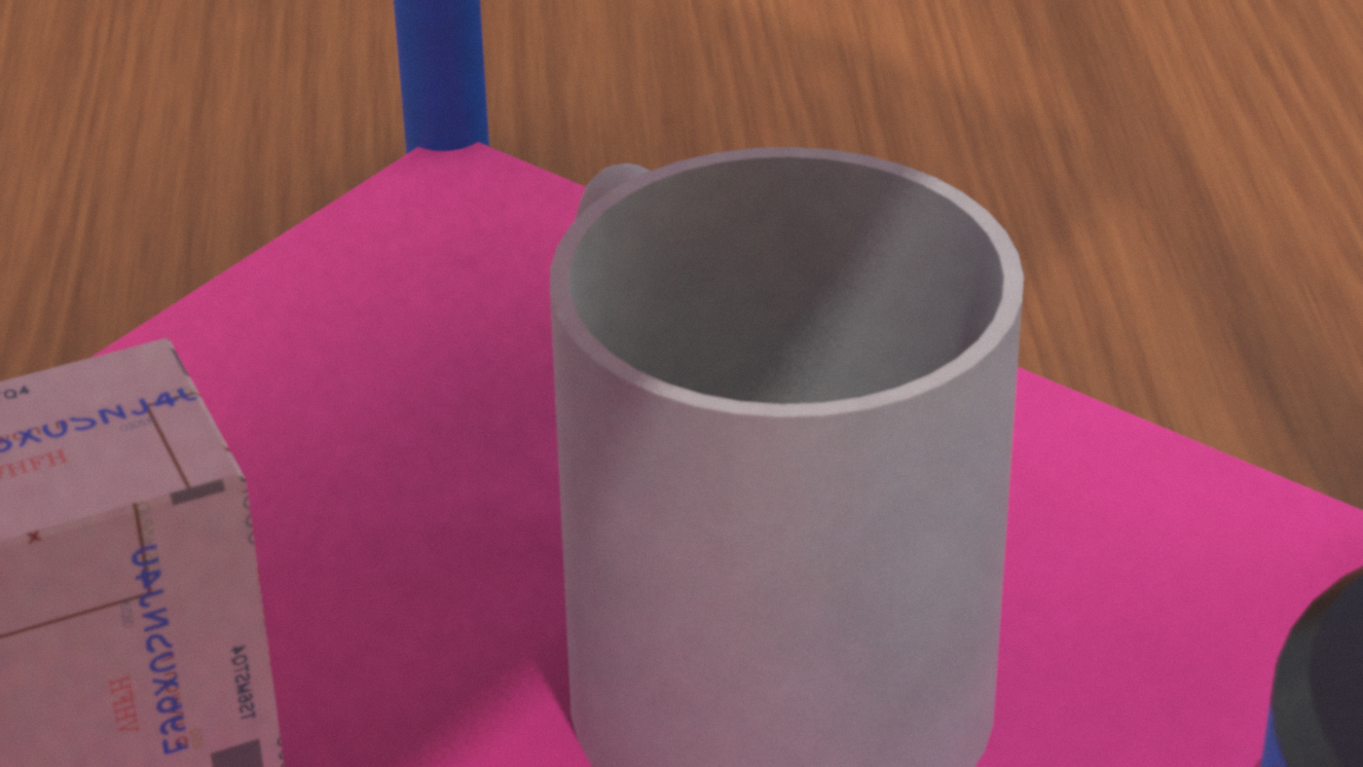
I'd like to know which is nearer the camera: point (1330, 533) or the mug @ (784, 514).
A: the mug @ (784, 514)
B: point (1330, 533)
A
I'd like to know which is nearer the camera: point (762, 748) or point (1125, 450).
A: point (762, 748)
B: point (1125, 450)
A
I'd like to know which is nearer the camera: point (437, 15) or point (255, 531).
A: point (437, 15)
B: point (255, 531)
B
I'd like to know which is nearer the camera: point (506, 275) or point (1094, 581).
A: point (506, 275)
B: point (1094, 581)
B
